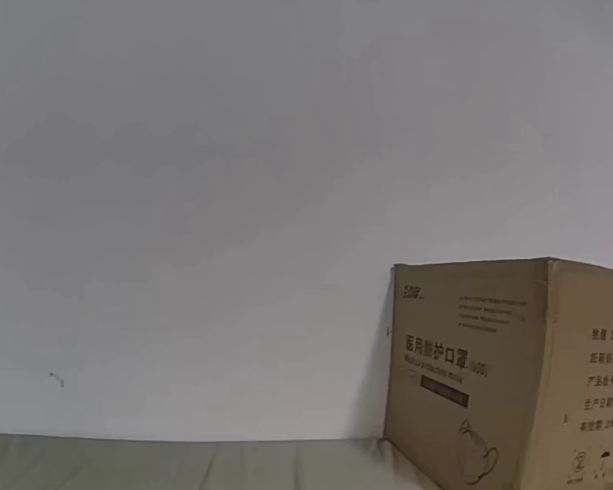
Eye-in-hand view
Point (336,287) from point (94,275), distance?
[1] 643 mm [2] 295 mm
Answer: 1
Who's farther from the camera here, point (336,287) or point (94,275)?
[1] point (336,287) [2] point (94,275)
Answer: 1
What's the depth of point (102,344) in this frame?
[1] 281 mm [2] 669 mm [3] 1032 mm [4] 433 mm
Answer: 3
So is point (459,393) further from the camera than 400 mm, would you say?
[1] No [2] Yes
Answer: 2
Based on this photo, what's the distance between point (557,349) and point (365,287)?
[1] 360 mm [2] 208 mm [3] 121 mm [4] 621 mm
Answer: 4
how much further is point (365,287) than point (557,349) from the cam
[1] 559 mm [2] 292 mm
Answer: 1
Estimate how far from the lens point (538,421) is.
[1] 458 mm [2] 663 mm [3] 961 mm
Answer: 2
